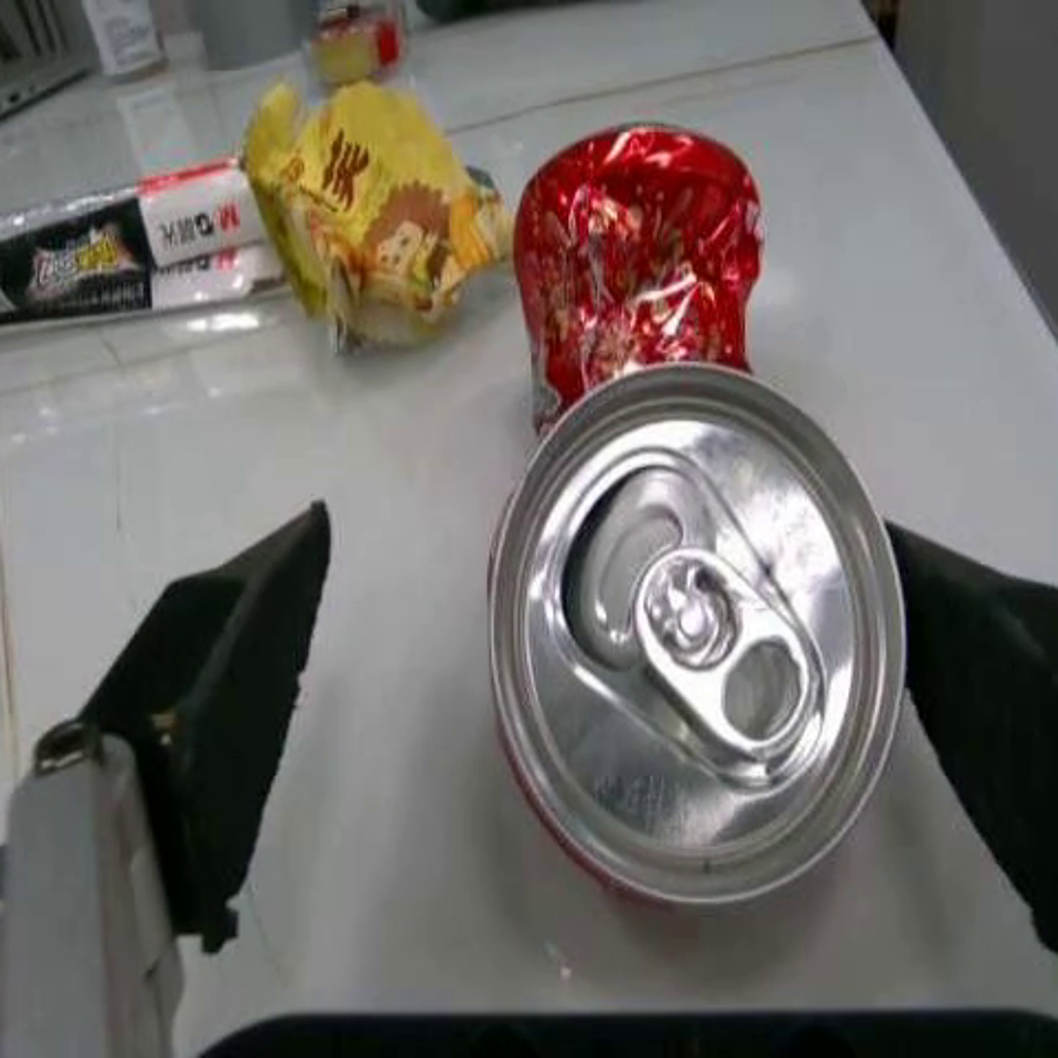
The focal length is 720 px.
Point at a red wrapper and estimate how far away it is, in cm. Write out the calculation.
Position in the image: (646, 243)
Edge pixels: (518, 285), (761, 254)
Apparent size = √((761 - 518)² + (285 - 254)²) = 245 px
Physical size ≈ 5.4 cm
Distance from the camera = focal length · physical size / apparent size = 720 · 5.4 / 245 = 15.9 cm
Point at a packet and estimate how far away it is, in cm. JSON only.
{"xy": [58, 252], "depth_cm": 26.7}
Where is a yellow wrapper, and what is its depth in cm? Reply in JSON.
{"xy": [373, 210], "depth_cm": 23.3}
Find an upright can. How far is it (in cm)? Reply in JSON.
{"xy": [699, 631], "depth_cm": 9.5}
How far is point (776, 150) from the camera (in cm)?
27.2
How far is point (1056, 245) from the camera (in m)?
0.62
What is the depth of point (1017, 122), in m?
0.67
